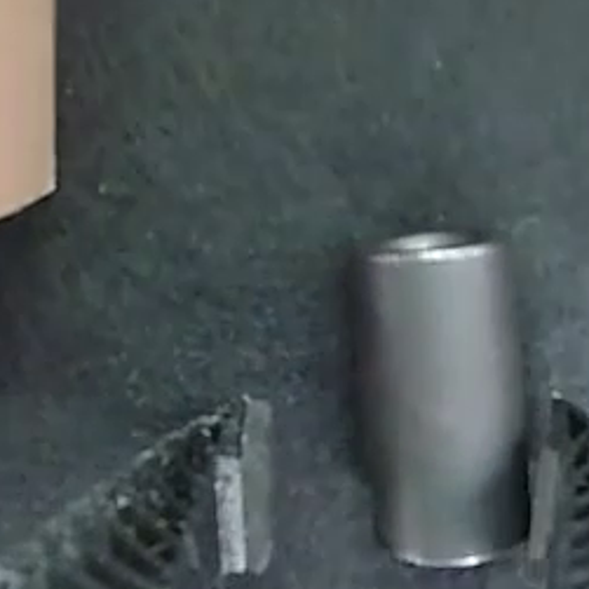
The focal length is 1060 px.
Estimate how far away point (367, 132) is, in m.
0.14
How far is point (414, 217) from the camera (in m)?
0.14
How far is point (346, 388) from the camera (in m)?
0.14
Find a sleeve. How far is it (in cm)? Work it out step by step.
Location: (442, 383)
Edge pixels: (436, 231), (449, 568)
Apparent span = √((449 − 436)² + (568 − 231)²) = 337 px
True span ≈ 4.2 cm
Distance = focal length × true span ÷ apparent span = 1060 × 4.2 ÷ 337 = 13.2 cm
